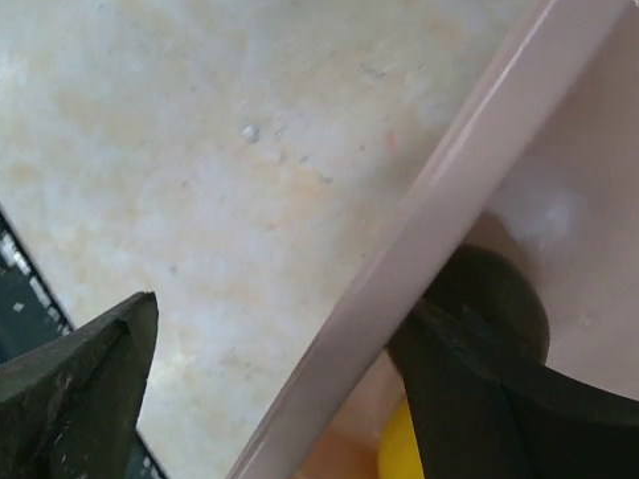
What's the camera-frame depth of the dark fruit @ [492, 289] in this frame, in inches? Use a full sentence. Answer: The depth of the dark fruit @ [492, 289] is 8.5 inches.
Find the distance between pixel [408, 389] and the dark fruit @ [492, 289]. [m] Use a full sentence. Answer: A string stretched from pixel [408, 389] to the dark fruit @ [492, 289] would measure 0.100 meters.
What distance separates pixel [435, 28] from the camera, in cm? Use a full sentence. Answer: Pixel [435, 28] is at a depth of 21.8 centimeters.
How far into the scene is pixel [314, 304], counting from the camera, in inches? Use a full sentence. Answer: The distance between the lens and pixel [314, 304] is 10.8 inches.
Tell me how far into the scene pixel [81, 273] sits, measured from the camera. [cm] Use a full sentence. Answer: The depth of pixel [81, 273] is 30.1 centimeters.
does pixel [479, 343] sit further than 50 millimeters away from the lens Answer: yes
